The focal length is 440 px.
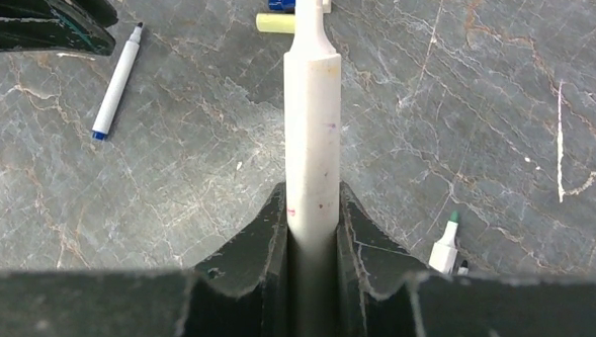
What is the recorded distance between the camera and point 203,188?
0.925 ft

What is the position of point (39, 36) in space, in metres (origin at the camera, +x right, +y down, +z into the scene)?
(-0.136, -0.070, 0.233)

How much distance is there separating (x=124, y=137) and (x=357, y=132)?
15.8 centimetres

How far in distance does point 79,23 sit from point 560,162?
27.0 cm

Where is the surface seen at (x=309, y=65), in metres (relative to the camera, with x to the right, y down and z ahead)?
(0.002, -0.021, 0.088)

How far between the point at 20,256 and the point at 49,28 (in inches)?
6.42

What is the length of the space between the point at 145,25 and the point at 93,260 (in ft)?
0.54

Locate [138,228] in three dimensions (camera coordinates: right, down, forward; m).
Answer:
(-0.102, 0.038, 0.289)

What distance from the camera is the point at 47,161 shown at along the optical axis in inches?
12.36

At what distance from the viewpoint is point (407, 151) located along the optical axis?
0.26 meters

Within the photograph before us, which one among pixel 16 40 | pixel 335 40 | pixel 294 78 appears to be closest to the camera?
pixel 294 78

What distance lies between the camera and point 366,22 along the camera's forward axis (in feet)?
0.89

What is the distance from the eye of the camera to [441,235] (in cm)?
24.3

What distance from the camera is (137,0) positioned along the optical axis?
12.50 inches

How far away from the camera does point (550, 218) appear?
0.757 feet

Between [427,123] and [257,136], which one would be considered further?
[257,136]

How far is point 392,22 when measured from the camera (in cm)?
26.9

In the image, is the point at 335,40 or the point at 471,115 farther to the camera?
the point at 335,40

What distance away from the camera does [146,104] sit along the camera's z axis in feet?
0.99

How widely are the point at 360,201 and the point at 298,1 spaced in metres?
0.18

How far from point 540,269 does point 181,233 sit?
209 millimetres

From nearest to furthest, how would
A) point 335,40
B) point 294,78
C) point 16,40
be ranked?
point 294,78 < point 16,40 < point 335,40

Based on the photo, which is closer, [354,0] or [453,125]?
[453,125]
